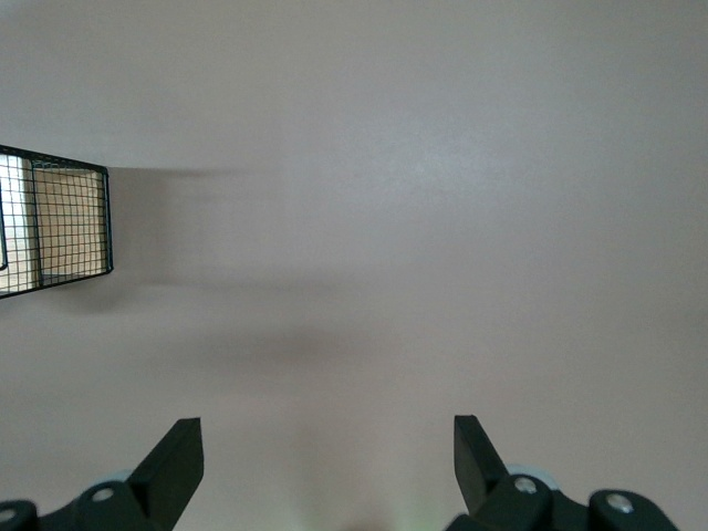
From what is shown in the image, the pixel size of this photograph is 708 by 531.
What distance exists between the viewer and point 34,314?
0.661 metres

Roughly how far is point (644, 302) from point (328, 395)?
0.504 metres

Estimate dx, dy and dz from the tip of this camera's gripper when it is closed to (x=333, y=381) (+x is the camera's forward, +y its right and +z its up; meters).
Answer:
(0.504, -0.025, -0.118)

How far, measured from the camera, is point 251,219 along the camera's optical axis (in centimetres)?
63.7

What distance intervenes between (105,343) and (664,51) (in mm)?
929

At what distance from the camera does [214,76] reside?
61.1 cm

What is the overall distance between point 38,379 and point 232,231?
39.9 cm

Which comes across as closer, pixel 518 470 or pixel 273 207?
pixel 273 207

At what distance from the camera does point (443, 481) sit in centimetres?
68.8

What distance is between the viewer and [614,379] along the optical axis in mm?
660

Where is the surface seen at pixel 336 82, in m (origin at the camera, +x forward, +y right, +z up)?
(0.610, -0.028, 0.264)

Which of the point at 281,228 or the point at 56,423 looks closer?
the point at 281,228

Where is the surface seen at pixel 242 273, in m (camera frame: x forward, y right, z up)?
(0.648, -0.172, -0.010)

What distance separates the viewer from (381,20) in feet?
1.963

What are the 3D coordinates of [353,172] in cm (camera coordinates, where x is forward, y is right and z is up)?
(62.5, -0.5, 13.9)

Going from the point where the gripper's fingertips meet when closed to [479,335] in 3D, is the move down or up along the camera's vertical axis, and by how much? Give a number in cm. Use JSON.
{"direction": "down", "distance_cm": 4.5}

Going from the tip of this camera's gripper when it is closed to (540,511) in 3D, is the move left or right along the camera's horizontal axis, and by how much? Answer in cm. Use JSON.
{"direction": "right", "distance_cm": 5.2}

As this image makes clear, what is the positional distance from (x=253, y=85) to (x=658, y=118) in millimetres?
582

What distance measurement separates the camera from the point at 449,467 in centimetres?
68.4

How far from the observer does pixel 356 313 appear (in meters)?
0.653

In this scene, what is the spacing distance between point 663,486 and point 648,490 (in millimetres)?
23

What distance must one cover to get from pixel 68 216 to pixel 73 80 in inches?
8.40

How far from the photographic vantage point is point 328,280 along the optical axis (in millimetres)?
647

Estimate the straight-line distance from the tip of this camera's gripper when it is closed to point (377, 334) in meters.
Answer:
0.497
